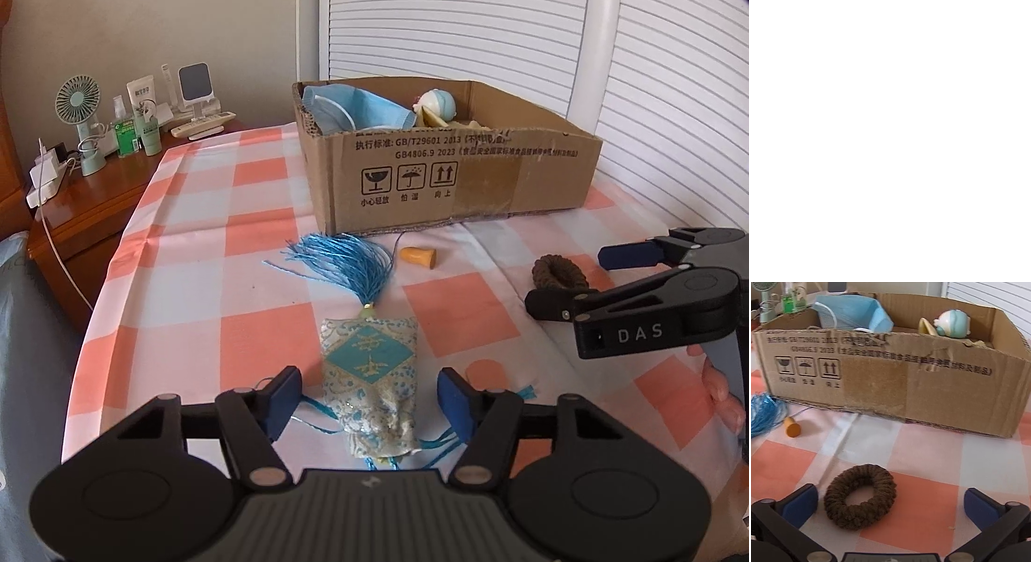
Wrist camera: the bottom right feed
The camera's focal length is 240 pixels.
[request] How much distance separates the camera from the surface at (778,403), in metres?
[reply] It's about 0.232 m away.
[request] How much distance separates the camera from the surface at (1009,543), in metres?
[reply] It's about 0.064 m away.
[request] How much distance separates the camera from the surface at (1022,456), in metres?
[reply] It's about 0.182 m away.
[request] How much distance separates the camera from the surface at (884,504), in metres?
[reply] It's about 0.140 m away.
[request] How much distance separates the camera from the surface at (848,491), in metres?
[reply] It's about 0.152 m away.
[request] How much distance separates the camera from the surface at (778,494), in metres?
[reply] It's about 0.151 m away.
